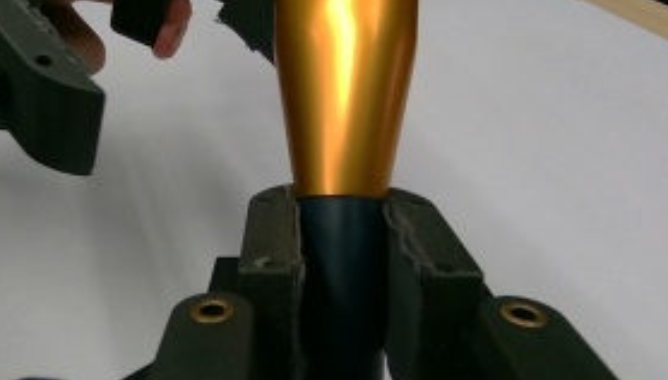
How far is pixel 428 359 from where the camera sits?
0.07m

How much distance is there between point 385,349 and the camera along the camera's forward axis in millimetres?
83

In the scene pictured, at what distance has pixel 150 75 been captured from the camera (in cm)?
35.2

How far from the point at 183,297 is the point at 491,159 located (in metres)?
0.18

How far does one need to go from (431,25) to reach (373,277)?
14.18 inches

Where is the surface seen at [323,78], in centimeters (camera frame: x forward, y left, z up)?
(7.9, 0.2, 1.7)

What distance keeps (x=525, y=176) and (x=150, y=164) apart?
204 mm

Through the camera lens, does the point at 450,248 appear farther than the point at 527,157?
No

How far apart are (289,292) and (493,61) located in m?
0.34

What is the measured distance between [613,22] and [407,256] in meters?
0.41

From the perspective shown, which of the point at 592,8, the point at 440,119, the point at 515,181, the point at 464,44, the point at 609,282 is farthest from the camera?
the point at 592,8

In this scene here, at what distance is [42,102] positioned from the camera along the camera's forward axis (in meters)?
0.08

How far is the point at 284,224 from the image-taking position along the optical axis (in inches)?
2.97

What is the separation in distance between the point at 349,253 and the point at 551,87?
1.019ft

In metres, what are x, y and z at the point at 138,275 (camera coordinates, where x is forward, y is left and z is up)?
(0.233, 0.090, -0.039)

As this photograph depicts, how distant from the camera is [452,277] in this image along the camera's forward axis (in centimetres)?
6.7

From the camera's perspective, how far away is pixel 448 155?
11.72 inches

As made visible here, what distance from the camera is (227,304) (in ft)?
0.20

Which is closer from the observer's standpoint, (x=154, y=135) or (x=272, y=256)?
(x=272, y=256)

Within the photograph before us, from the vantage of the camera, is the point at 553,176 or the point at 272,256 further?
the point at 553,176

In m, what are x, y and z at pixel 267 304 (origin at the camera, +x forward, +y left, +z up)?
(0.065, 0.008, -0.014)

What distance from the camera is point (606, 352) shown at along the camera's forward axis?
214 mm

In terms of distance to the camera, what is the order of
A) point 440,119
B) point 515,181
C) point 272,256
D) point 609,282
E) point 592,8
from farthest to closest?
point 592,8 → point 440,119 → point 515,181 → point 609,282 → point 272,256
